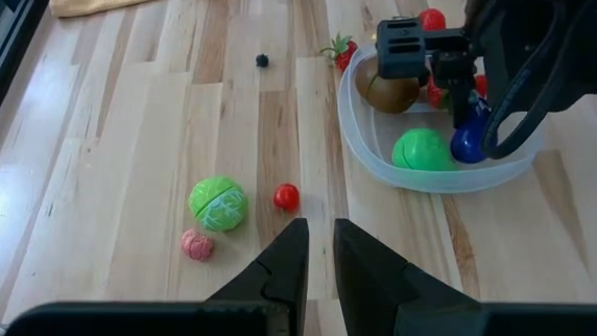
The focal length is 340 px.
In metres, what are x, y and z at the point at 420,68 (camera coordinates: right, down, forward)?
(0.091, -0.075, 0.256)

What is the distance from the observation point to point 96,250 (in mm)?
311

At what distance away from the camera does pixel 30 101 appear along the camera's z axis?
0.403m

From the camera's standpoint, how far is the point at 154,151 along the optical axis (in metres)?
0.358

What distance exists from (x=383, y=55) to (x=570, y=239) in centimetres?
22.8

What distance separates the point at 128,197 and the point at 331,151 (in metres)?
0.208

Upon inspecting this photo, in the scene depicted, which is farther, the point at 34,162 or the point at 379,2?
the point at 379,2

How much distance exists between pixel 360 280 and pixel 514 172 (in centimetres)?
28.2

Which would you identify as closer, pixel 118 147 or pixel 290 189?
pixel 290 189

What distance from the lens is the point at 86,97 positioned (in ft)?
1.316

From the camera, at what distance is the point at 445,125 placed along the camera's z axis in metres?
0.350

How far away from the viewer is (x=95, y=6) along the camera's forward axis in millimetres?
474

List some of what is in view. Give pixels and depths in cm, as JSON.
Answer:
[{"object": "small dark ball", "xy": [262, 61], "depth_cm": 40.0}, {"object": "brown kiwi", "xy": [387, 91], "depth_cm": 31.8}, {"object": "red berry", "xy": [285, 198], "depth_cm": 31.0}, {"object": "green cabbage", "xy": [216, 204], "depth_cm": 29.0}]

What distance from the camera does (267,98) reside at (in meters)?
0.381

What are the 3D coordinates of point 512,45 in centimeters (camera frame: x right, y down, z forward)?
(13.2, -7.6, 20.9)

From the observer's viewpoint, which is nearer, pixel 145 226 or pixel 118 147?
pixel 145 226

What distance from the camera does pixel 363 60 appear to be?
359 millimetres

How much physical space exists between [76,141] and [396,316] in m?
0.412
